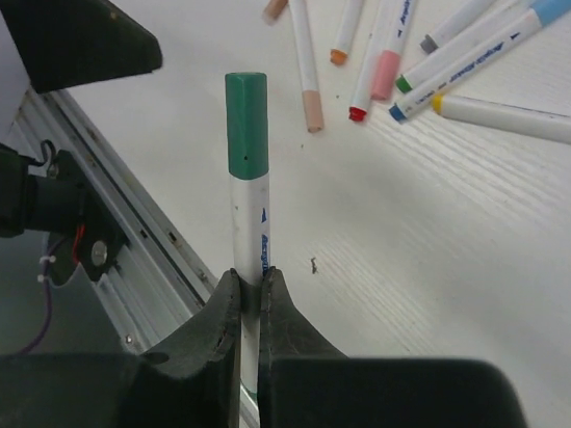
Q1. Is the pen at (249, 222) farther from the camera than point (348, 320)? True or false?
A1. False

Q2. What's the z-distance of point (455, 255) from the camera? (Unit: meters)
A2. Around 0.244 m.

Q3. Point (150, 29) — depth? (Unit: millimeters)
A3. Maybe 466 mm.

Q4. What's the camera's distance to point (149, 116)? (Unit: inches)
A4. The camera is 17.4 in from point (149, 116).

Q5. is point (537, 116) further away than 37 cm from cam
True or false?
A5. False

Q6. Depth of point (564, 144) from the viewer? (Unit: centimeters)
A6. I'd estimate 22.1 cm.

